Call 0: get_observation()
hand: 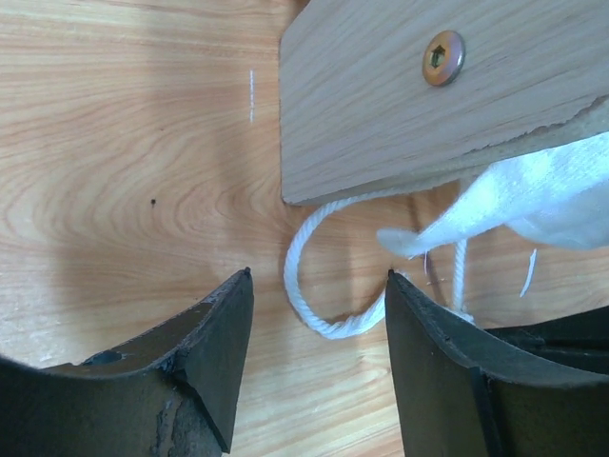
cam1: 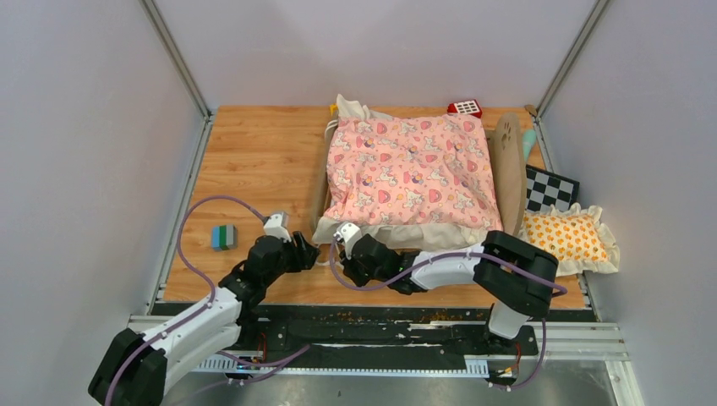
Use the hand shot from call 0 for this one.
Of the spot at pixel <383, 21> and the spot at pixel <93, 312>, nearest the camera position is the spot at pixel <383, 21>.
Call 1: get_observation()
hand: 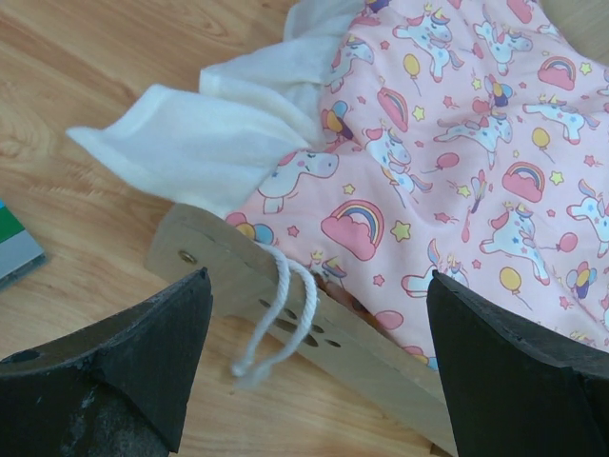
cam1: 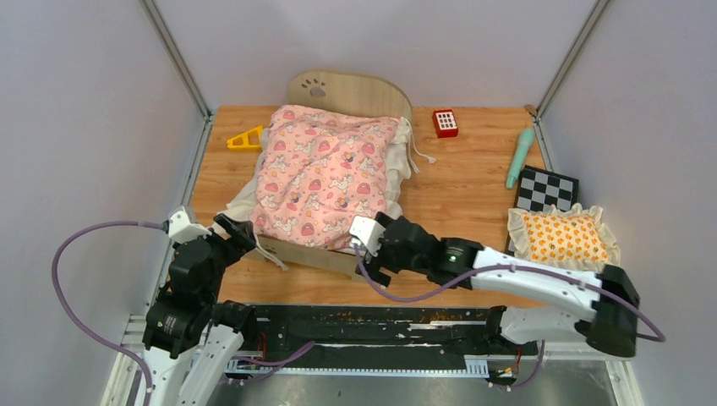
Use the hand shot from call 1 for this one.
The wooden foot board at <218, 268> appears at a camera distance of 24 centimeters.
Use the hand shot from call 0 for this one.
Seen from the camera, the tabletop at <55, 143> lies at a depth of 14 centimeters.
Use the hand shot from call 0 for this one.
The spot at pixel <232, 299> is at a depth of 11 centimeters.
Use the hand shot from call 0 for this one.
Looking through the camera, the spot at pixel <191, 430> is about 8 centimeters away.
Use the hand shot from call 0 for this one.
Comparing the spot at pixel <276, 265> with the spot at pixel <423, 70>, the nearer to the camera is the spot at pixel <423, 70>.
